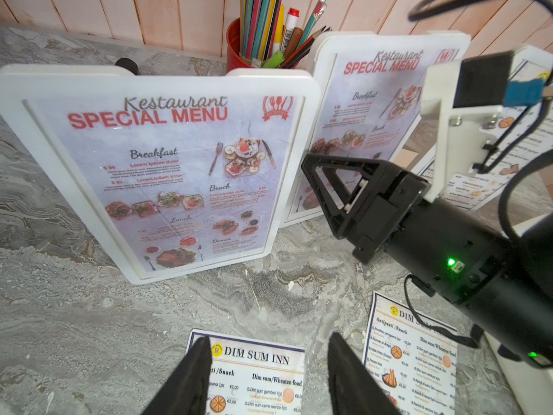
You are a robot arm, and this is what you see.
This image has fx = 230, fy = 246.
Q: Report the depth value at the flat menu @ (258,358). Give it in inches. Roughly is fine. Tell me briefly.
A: The flat menu @ (258,358) sits 11 inches from the camera.
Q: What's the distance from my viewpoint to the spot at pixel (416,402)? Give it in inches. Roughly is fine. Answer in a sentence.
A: The range from the camera to the spot at pixel (416,402) is 12 inches.
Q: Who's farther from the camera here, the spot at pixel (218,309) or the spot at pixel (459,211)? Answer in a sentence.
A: Comparing the spot at pixel (459,211) and the spot at pixel (218,309), the more distant object is the spot at pixel (218,309).
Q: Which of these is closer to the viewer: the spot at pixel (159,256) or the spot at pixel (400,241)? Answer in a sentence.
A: The nearer to the camera, of the spot at pixel (159,256) and the spot at pixel (400,241), is the spot at pixel (400,241).
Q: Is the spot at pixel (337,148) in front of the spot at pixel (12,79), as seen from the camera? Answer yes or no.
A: No
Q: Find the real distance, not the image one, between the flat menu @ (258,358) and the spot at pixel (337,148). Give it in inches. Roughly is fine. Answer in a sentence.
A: The estimated distance from the spot at pixel (337,148) to the flat menu @ (258,358) is 9 inches.
